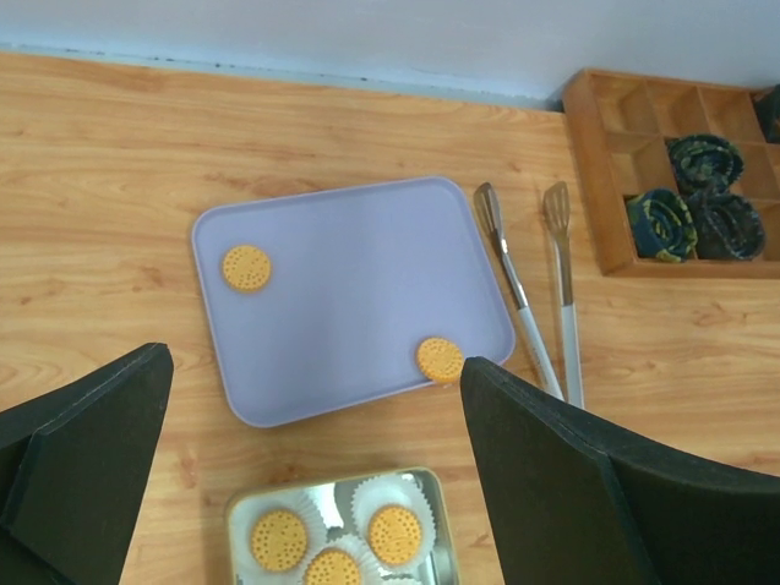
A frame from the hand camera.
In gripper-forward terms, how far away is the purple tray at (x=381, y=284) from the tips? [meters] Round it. The purple tray at (x=381, y=284): 0.28 m.
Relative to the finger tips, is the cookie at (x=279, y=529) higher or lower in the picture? The cookie at (x=279, y=529) is lower in the picture.
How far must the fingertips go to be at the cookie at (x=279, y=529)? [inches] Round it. The gap is 14 in.
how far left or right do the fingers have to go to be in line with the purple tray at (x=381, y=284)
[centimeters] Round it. It comes to 6 cm to the right.
